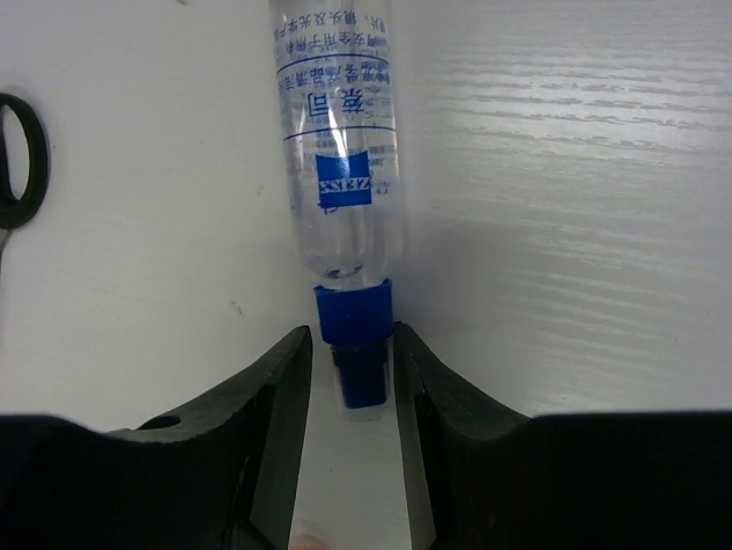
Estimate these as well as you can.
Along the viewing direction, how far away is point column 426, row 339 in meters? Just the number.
0.150
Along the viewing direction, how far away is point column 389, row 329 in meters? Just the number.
0.133
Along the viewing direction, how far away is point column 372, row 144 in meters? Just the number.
0.122
